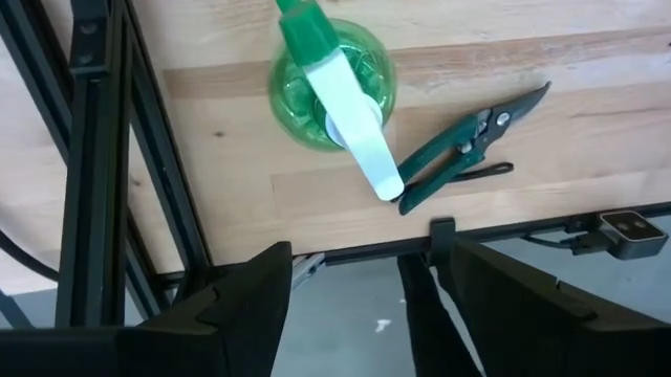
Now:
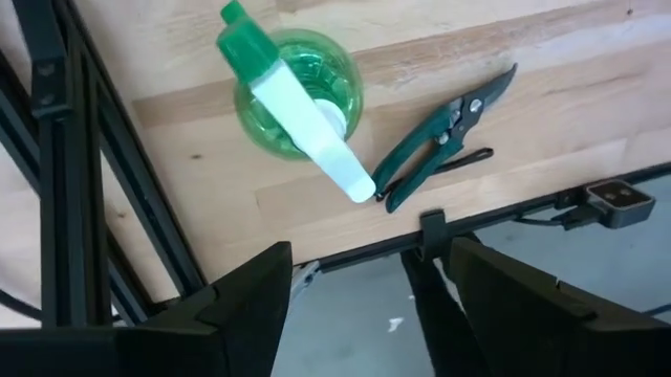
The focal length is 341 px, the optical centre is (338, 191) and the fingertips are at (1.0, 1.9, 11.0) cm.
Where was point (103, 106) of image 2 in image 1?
[135, 72]
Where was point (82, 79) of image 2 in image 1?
[120, 42]
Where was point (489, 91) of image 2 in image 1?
[518, 106]
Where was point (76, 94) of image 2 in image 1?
[113, 57]
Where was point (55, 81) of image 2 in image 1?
[95, 40]
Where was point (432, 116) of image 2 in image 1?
[458, 124]
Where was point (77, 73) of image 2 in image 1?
[116, 36]
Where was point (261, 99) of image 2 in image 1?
[313, 84]
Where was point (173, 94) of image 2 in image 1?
[205, 69]
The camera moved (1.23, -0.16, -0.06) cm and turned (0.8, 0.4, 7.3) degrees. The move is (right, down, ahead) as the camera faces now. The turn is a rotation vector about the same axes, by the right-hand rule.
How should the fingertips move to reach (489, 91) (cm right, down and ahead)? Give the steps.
In image 1: (518, 106)
Lens distortion: small, but there's too little parallax to triangulate reliably
Estimated depth ≈ 29.7 cm
Right of the camera ≈ 13.3 cm
Down from the camera ≈ -8.8 cm
From the fingertips = (right, down, depth) - fingertips = (13.3, -8.8, 29.7) - (1.0, 1.9, 11.0) = (12.3, -10.7, 18.7) cm
Would the fingertips close on that exact spot? no
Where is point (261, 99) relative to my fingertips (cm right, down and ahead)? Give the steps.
In image 1: (313, 84)
Lens distortion: small
With the camera's turn undone = (313, 84) rotated by (-0.8, -0.4, -7.3) degrees = (298, 93)
Parallax in x = 298 - 261 = 37 px
Pixels from centre = 298 - 338 = -40 px
Depth = (focal length · move right - pixels from centre · move ahead) / parallax = (341 · 1.23 - (-40) · (-0.06)) / 37 = (419.43 - 2.4) / 37 = 417.03 / 37 = 11.3 cm
Right of the camera = (x - centre x) · depth / focal length = (261 - 338) · 11.3 / 341 = -2.6 cm
Down from the camera = (y - centre y) · depth / focal length = (99 - 191) · 11.3 / 341 = -3.0 cm
From the fingertips = (right, down, depth) - fingertips = (-2.6, -3.0, 11.3) - (1.0, 1.9, 11.0) = (-3.6, -4.9, 0.3) cm
Would the fingertips close on that exact spot? no
